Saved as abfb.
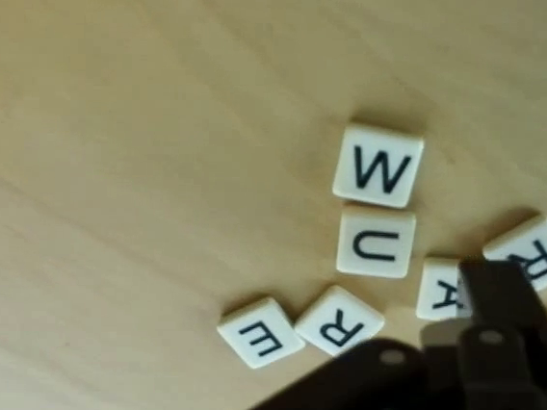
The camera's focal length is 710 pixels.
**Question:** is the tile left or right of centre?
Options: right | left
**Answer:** right

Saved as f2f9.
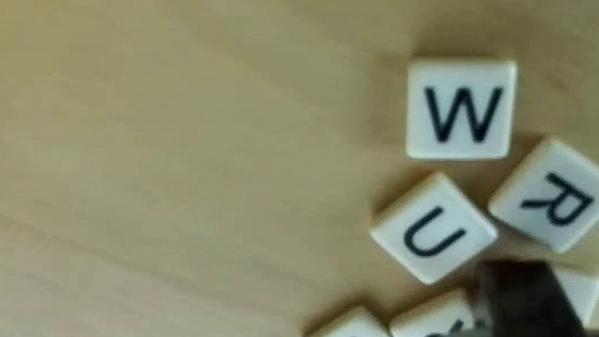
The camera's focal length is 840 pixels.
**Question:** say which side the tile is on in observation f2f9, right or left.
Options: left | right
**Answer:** right

